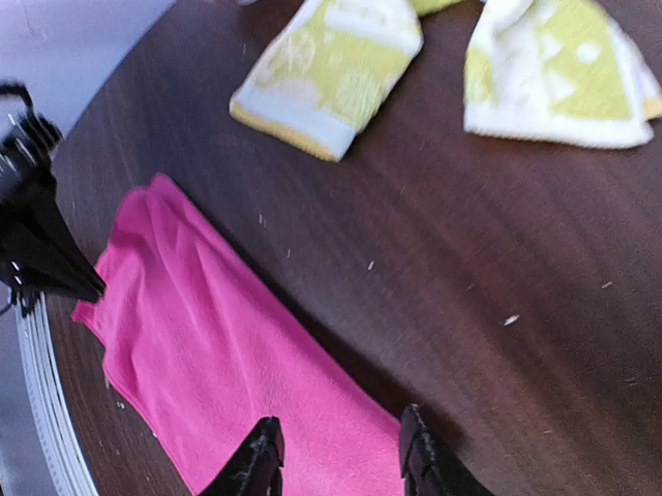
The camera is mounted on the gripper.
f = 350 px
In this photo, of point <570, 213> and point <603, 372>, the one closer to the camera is point <603, 372>.
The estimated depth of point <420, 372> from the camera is 17cm.
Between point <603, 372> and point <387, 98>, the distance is 20cm.
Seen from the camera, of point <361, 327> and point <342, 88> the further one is point <342, 88>.
